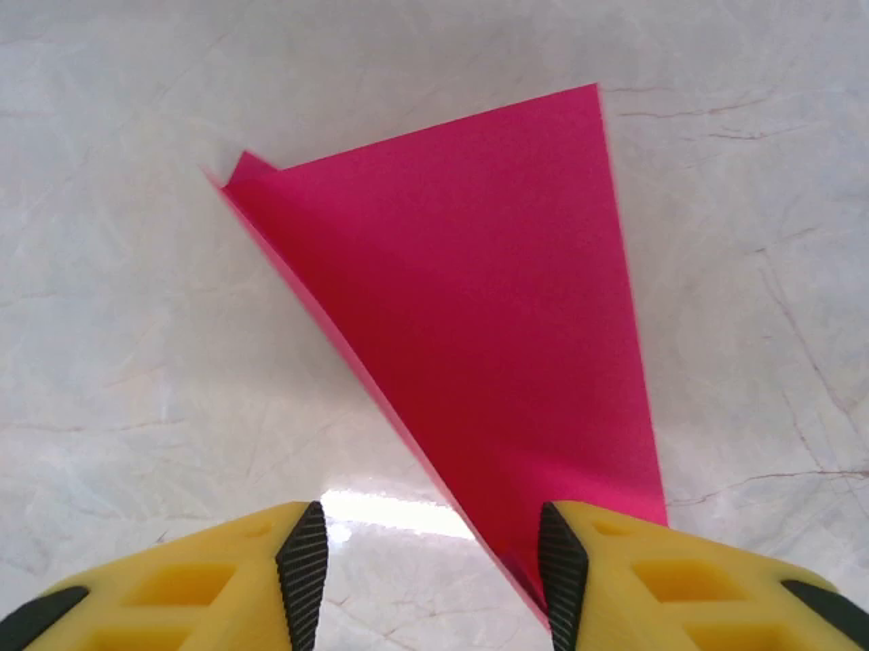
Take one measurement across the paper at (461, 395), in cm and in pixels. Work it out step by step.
True span ~ 10.1 cm
Opposite edges: (409, 135), (493, 555)
Apparent span = sqrt((493 - 409)**2 + (555 - 135)**2) = 428 px
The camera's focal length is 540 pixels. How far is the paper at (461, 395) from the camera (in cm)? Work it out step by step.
Depth = focal length * true span / apparent span = 540 * 10.1 / 428 = 12.7 cm
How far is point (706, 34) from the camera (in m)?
0.107
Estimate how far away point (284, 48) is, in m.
0.114
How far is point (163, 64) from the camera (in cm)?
11.6
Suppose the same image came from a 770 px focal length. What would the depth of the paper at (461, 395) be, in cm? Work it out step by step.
Depth = focal length * true span / apparent span = 770 * 10.1 / 428 = 18.2 cm
